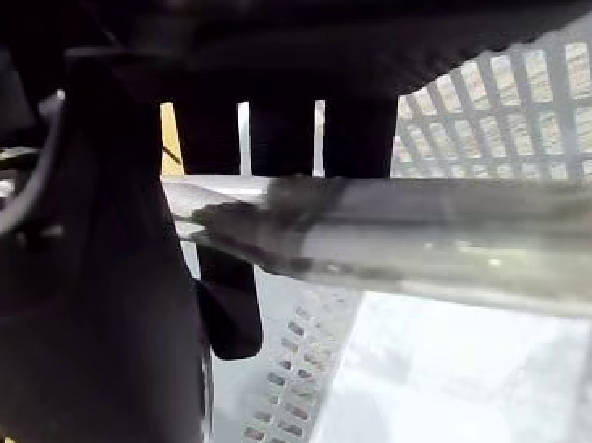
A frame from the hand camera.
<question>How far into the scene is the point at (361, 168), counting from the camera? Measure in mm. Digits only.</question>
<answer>114</answer>
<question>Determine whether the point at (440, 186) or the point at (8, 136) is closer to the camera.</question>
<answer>point at (8, 136)</answer>
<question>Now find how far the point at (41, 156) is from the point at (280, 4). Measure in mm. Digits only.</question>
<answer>32</answer>
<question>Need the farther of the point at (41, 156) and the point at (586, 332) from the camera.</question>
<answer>point at (586, 332)</answer>
